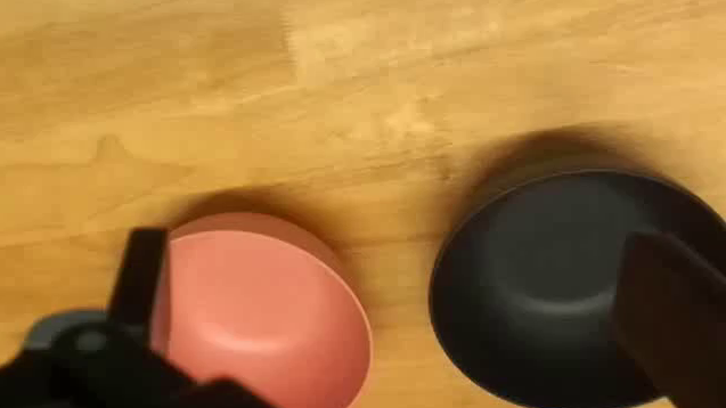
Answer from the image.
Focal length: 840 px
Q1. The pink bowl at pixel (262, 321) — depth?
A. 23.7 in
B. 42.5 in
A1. A

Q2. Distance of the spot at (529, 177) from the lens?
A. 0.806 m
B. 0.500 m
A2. B

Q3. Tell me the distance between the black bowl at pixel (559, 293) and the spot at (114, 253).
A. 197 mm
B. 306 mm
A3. B

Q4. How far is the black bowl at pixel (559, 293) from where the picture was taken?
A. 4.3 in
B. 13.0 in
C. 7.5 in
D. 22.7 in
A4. D

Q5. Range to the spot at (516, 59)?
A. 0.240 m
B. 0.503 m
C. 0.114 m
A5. B

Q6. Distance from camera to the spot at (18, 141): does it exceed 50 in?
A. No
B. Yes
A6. A

